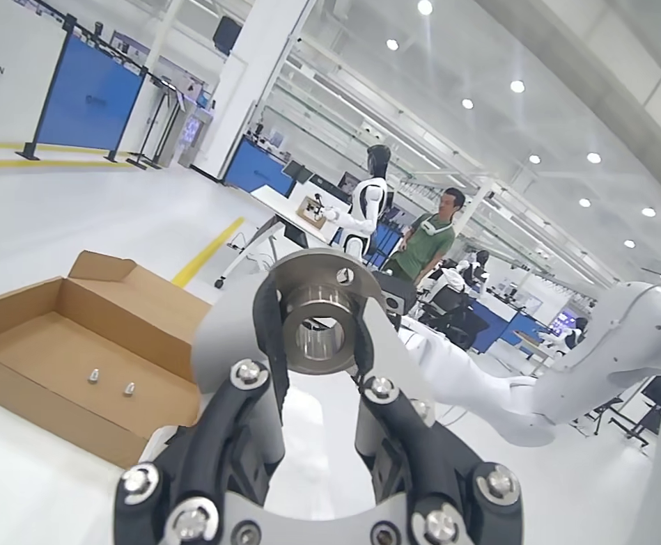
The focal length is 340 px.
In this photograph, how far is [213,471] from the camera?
6.6cm

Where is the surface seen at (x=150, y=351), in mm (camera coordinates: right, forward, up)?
(-320, 560, -139)

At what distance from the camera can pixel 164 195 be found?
4072mm

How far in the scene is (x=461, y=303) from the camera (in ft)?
15.486

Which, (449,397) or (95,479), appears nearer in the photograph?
(95,479)

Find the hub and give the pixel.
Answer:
[319, 328]

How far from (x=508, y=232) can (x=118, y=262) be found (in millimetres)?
7505

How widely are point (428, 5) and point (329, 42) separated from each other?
1673mm

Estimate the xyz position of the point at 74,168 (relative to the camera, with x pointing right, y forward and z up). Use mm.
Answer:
(-2524, 3139, 1046)

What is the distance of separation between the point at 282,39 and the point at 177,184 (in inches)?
91.52

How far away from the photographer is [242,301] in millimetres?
113

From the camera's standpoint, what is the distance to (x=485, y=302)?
535.3 cm

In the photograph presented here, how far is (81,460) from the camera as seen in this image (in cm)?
35.4

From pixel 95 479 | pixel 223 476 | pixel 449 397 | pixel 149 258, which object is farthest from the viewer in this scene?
pixel 149 258

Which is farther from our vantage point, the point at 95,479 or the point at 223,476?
the point at 95,479

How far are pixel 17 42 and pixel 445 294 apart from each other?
489.5 cm

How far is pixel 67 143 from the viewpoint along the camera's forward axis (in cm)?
306.1

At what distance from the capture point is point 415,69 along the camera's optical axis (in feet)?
17.948
